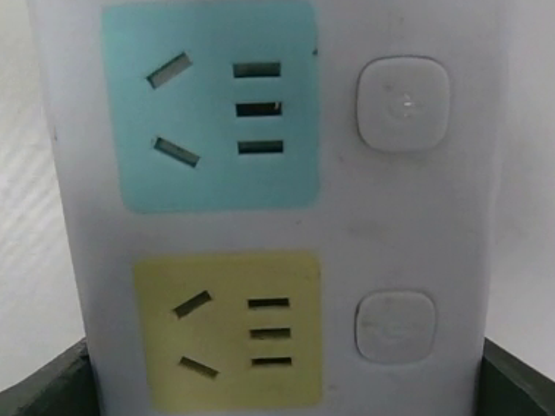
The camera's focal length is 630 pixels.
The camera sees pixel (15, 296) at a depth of 7 inches.
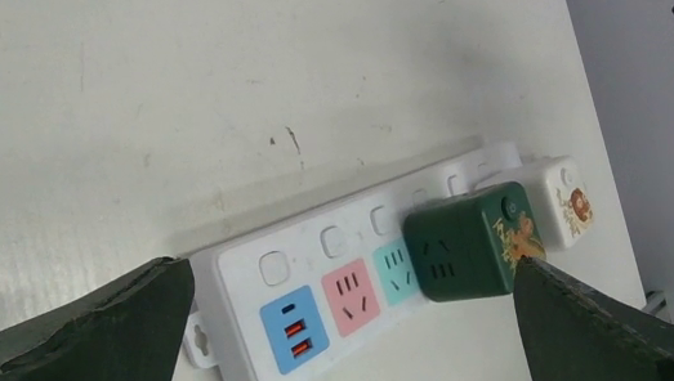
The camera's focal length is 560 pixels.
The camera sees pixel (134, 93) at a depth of 11 inches.
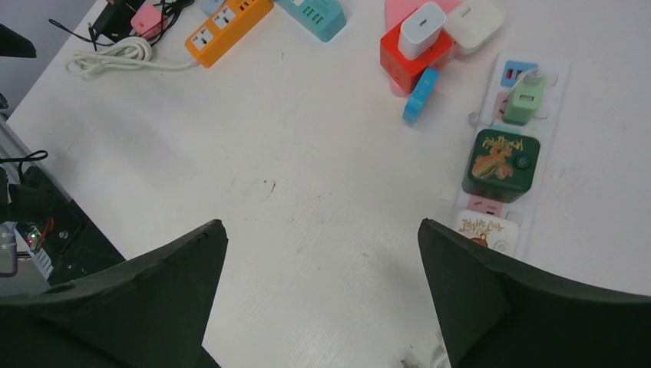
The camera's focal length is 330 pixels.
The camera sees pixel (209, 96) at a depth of 21 inches.
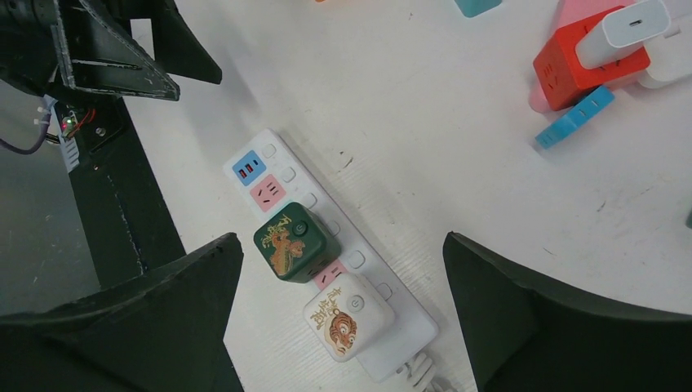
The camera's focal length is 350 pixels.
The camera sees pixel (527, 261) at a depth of 14 inches.
